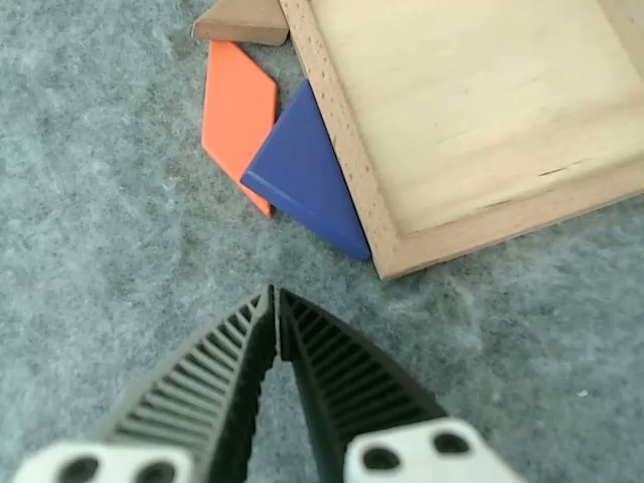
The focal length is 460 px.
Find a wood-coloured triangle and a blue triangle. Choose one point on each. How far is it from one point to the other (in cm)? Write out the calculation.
Wood-coloured triangle: pixel (240, 20), depth: about 15.2 cm
Blue triangle: pixel (302, 171), depth: about 13.5 cm
Difference across the image: about 5.6 cm
Depth difference = 15.2 - 13.5 = 1.7 cm
Total distance = sqrt(difference across the image^2 + depth difference^2) = sqrt(5.6^2 + 1.7^2) = 5.9 cm
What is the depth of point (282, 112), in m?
0.15
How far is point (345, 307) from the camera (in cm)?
13.6
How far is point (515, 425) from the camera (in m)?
0.13
